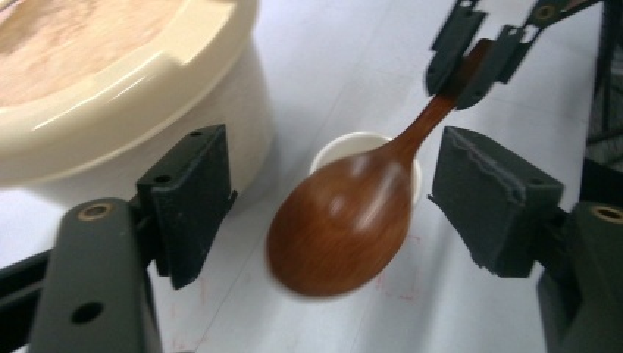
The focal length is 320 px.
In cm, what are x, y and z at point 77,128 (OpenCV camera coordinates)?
(-8.9, -1.8, 12.0)

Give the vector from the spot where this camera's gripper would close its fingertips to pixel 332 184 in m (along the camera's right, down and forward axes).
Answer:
(0.003, 0.007, 0.005)

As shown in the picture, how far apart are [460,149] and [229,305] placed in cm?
19.1

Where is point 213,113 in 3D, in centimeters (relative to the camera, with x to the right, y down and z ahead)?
(-5.3, -3.4, 17.1)

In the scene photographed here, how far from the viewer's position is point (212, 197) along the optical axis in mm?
98

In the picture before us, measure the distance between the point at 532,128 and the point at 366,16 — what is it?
0.680 feet

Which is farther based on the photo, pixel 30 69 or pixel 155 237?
pixel 30 69

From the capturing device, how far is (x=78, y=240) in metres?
0.065

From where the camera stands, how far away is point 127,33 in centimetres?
16.9

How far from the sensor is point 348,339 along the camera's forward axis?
204 millimetres

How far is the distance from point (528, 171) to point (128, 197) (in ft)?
0.604

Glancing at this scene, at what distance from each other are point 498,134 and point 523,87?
0.060 m

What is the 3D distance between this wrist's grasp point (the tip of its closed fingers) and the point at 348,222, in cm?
2.4

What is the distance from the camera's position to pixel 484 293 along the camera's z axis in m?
0.205

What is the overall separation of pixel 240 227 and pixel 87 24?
16.5 centimetres

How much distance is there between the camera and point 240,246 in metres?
0.244

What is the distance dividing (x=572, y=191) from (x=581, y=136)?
5.4 cm

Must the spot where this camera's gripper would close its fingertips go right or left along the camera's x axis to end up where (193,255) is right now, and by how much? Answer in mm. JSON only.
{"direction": "left", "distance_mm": 36}

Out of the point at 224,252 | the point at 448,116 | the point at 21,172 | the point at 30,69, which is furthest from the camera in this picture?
the point at 448,116

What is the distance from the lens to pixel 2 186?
0.412 ft

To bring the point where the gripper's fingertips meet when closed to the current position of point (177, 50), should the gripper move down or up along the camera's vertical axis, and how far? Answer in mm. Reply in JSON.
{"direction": "up", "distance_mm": 48}

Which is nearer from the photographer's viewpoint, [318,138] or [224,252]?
[224,252]

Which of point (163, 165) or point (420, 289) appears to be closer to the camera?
point (163, 165)

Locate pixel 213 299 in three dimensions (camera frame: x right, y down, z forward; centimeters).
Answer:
(-7.0, 8.8, 22.8)

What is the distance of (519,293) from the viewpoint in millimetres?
202

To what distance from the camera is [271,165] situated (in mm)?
276

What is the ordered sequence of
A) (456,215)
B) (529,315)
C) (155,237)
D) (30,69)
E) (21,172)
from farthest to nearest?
(529,315) → (30,69) → (21,172) → (456,215) → (155,237)
